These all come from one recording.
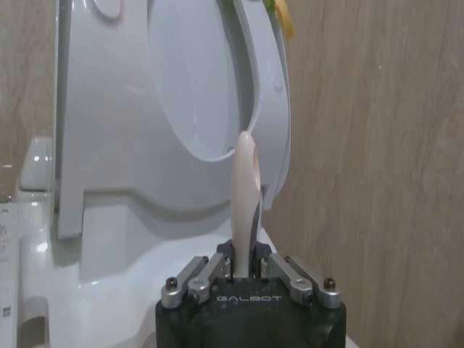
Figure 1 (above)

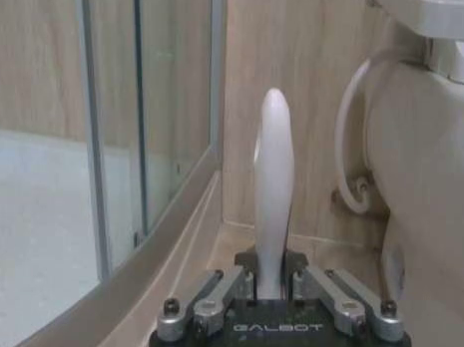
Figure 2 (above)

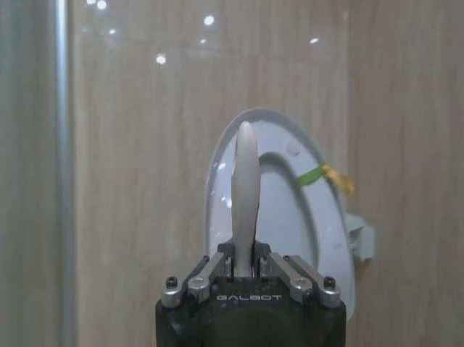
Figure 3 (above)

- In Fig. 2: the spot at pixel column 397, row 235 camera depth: 71.3cm.
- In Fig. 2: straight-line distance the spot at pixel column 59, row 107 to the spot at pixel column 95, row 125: 61.6cm.
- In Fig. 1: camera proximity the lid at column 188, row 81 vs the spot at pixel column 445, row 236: The lid at column 188, row 81.
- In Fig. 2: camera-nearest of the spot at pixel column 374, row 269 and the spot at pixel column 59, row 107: The spot at pixel column 374, row 269.
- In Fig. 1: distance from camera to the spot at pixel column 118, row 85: 27.3cm.
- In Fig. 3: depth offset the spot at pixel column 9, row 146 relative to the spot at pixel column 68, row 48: -14.4cm.
